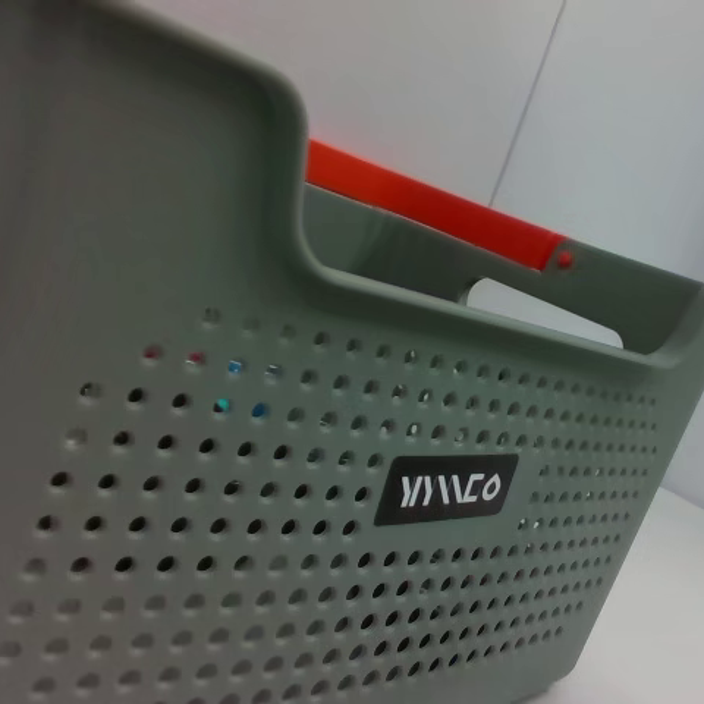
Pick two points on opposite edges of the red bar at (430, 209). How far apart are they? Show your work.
Real size ≈ 2.3 cm
Opposite edges: (424, 225), (438, 190)
Size in the image = √((438 − 424)² + (225 − 190)²) = 38 px
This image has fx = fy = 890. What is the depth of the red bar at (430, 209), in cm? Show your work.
Distance from the camera = focal length × real size ÷ size in the image = 890 × 2.3 ÷ 38 = 53.9 cm
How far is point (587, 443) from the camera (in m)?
0.323
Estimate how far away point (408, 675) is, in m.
0.296
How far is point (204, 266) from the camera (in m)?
0.191
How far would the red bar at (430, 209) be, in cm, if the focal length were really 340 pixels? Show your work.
Distance from the camera = focal length × real size ÷ size in the image = 340 × 2.3 ÷ 38 = 20.6 cm
